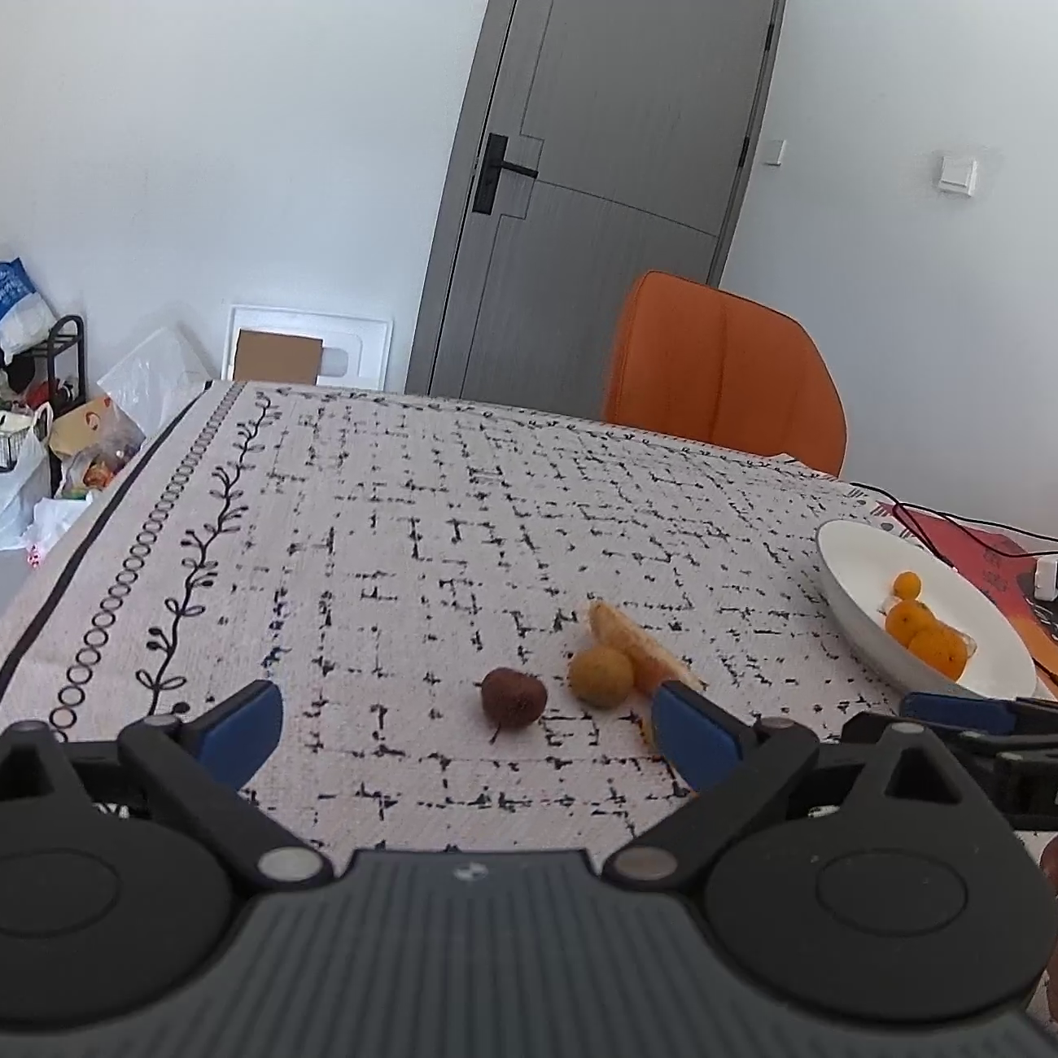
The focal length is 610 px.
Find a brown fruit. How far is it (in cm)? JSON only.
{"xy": [602, 676], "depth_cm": 24.1}
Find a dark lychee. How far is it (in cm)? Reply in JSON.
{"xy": [513, 698], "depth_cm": 22.2}
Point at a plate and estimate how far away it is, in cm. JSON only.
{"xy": [859, 562], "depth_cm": 38.9}
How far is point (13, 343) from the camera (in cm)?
122.1
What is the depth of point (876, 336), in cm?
105.8
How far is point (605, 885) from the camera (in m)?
0.056
